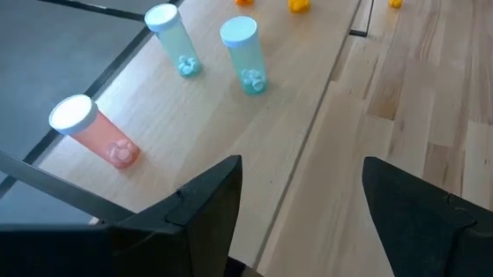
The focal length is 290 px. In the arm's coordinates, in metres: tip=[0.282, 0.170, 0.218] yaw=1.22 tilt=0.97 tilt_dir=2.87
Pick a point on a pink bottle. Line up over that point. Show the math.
Pink bottle: pixel (96, 132)
Going straight down, the gripper lands at: (321, 267)
Gap right in the picture ≈ -0.135 m
Gap up in the picture ≈ 0.052 m
Picture right, in the arm's axes = (cos(yaw), sin(yaw)) = (cos(1.22), sin(1.22)) = (0.344, 0.939)
Picture up, in the arm's axes = (-sin(yaw), cos(yaw)) = (-0.939, 0.344)
Move = gap right × picture right + gap up × picture up = -0.135 × (0.344, 0.939) + 0.052 × (-0.939, 0.344) = (-0.095, -0.109) m
Goal = tip + move = (0.282, 0.170) + (-0.095, -0.109) = (0.187, 0.061) m
Length of the move = √((-0.095)² + (-0.109)²) = 0.145 m
Lined up before moving (within 0.02 m)? 0.145 ≥ 0.02, so no
